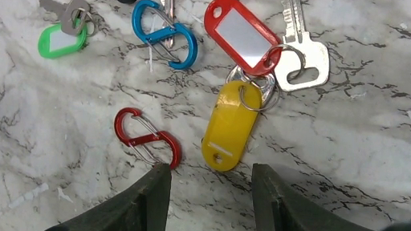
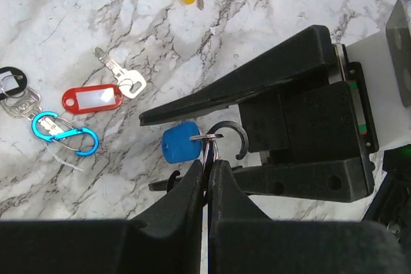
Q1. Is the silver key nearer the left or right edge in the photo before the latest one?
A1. right

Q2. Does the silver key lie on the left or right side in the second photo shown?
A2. left

